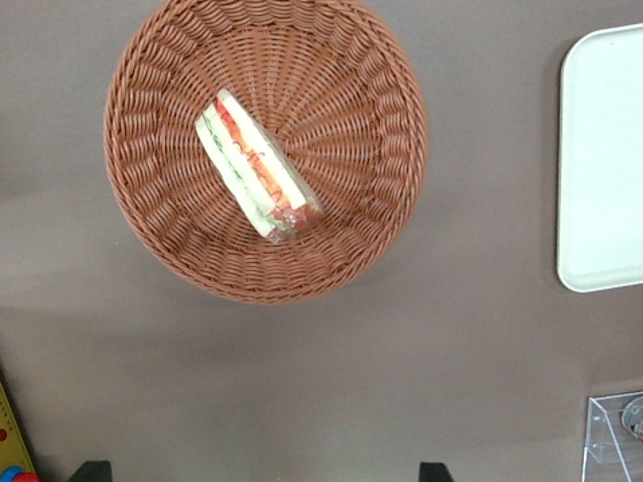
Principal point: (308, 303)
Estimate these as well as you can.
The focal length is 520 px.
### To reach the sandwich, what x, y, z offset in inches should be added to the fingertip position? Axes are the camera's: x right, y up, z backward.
[-1.2, 6.5, -10.6]

